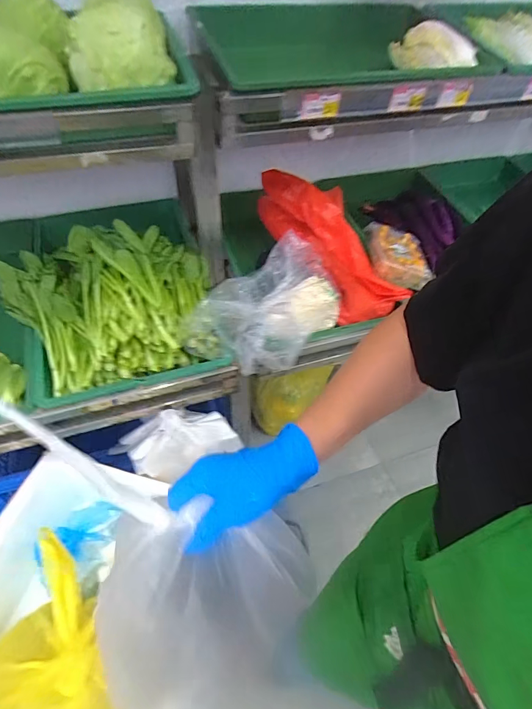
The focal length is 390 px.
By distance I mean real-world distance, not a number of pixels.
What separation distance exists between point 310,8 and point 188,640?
3.695 ft

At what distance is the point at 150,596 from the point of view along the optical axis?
30.8 cm

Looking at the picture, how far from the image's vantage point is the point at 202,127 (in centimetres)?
65.0

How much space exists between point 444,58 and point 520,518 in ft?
2.980

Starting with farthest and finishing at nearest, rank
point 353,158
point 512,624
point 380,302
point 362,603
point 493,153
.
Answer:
1. point 493,153
2. point 353,158
3. point 380,302
4. point 362,603
5. point 512,624

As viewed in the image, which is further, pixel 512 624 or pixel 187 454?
pixel 187 454

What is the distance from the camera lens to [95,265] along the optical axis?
72.6cm

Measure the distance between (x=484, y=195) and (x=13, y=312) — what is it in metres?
1.444

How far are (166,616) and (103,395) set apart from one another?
1.549ft

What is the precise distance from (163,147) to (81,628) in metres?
0.782

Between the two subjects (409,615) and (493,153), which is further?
(493,153)

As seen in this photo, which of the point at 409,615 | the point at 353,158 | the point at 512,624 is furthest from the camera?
the point at 353,158

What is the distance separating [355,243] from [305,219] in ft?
0.418

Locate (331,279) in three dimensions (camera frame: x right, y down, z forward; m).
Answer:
(0.137, -0.156, 0.821)

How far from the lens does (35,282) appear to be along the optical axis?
2.361ft

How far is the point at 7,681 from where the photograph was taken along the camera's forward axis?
0.615 meters

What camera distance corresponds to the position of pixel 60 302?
0.703 metres

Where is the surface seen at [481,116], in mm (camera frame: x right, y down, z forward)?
(452, -501, 827)

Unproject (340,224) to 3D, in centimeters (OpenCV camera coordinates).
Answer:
(16.4, -28.6, 86.4)

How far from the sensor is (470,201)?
131.7 cm

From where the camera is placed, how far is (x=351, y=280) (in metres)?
0.832

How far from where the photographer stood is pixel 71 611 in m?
0.624

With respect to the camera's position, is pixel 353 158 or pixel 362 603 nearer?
pixel 362 603
